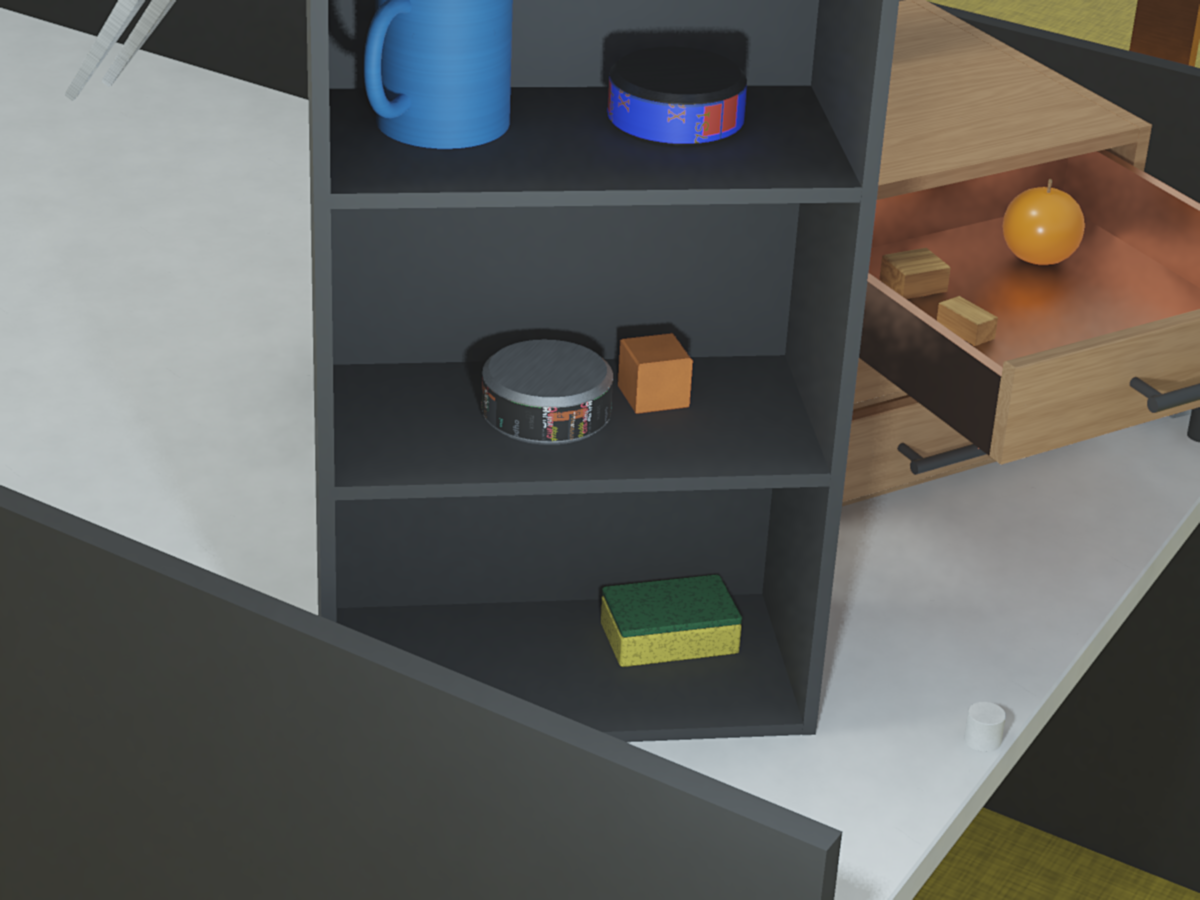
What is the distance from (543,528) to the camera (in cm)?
173.4

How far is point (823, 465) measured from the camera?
1560mm

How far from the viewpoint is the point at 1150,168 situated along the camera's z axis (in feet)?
7.365

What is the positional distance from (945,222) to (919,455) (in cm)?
18.5

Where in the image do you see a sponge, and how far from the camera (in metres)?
(670, 620), 1.698 metres

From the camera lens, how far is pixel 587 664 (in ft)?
5.586

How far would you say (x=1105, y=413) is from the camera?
1.638m

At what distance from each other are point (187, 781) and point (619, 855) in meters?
0.344

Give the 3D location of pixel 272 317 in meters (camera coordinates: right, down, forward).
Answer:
(-0.288, -0.116, 2.138)

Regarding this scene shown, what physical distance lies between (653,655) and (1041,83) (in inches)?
23.42

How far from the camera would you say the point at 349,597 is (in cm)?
174.4

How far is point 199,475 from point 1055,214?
2.264 ft

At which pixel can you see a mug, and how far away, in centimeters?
[440, 70], 144.4 centimeters

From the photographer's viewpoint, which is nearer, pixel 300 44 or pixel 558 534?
pixel 558 534

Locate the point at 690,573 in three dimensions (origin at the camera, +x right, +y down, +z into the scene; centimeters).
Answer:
(6.6, 9.0, 177.0)

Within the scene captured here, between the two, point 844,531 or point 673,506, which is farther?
point 844,531

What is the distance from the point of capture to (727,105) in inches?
58.27

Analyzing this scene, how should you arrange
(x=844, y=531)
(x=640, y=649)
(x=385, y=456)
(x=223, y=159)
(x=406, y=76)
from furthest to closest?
(x=223, y=159) → (x=844, y=531) → (x=640, y=649) → (x=385, y=456) → (x=406, y=76)

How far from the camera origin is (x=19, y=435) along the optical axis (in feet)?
6.396
